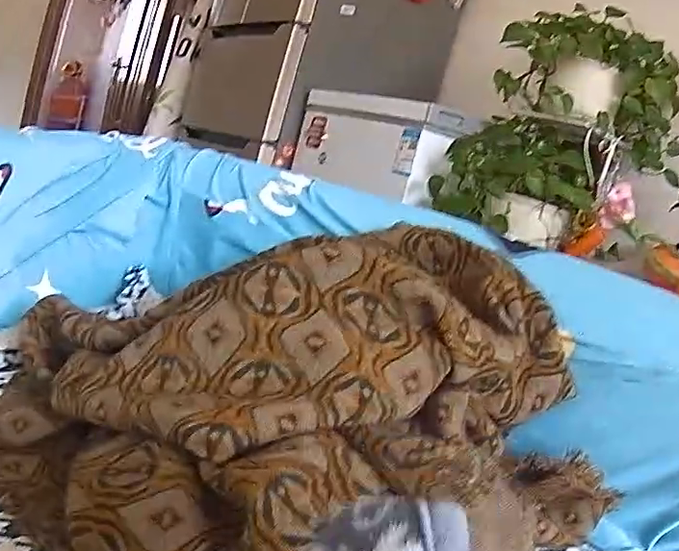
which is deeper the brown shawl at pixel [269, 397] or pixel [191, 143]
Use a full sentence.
Ranking the brown shawl at pixel [269, 397] and pixel [191, 143] by depth, the farther comes out as pixel [191, 143].
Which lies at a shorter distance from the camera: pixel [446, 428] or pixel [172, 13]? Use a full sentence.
Comparing pixel [446, 428] with pixel [172, 13], the nearer to the camera is pixel [446, 428].
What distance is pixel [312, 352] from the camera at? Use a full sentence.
Looking through the camera, pixel [312, 352] is about 13.0in away.
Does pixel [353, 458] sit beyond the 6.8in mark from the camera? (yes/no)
Yes
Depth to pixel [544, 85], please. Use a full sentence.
Pixel [544, 85] appears at a camera distance of 61.8in.
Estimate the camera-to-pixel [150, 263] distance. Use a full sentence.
In this image, the depth of pixel [150, 263] is roughly 24.6in.
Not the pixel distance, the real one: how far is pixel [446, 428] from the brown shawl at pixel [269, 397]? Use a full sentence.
The Euclidean distance from pixel [446, 428] to the brown shawl at pixel [269, 397] measures 3.7in.
